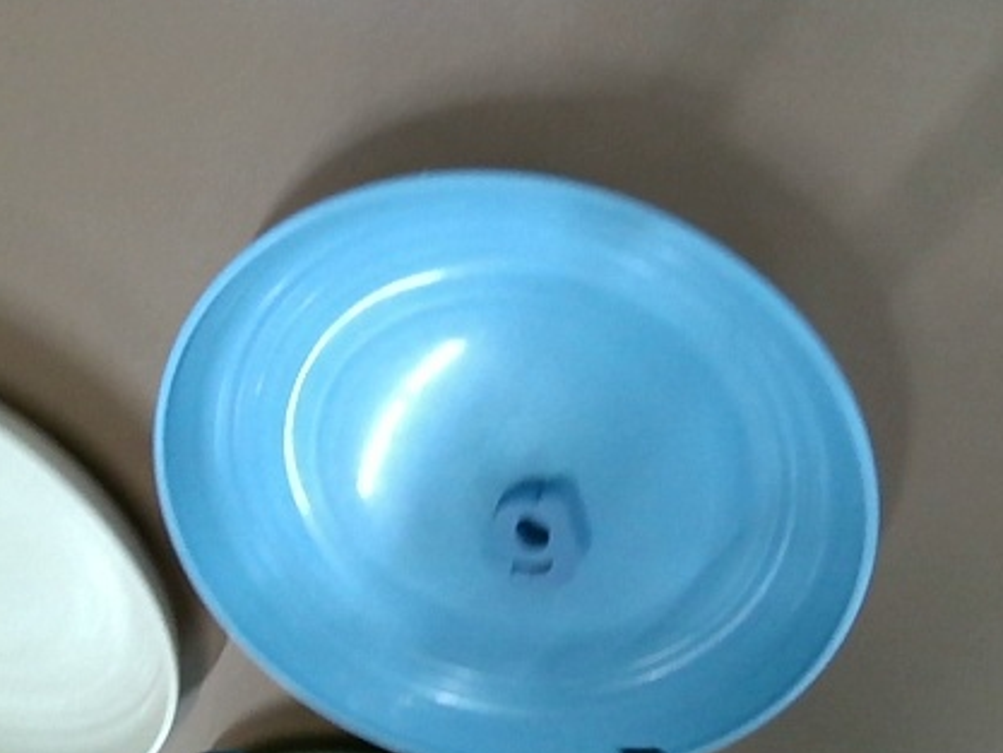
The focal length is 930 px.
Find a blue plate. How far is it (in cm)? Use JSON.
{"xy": [518, 477], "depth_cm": 27.2}
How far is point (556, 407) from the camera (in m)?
0.258
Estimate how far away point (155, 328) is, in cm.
27.8
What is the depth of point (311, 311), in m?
0.250
